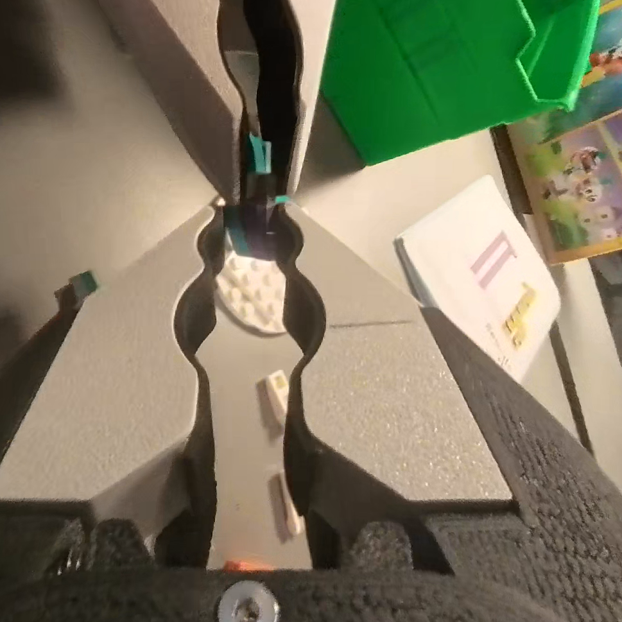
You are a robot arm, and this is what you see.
Between the spot at column 473, row 278 and the spot at column 273, row 352, the more distant from the lens is the spot at column 473, row 278.
The spot at column 446, row 461 appears at a camera distance of 2.9 inches.
The camera is separated from the white round studded plate at column 253, row 296 by 7.8 inches.
When the spot at column 612, row 506 and the spot at column 223, row 120 are compared by camera distance, the farther is the spot at column 223, row 120.
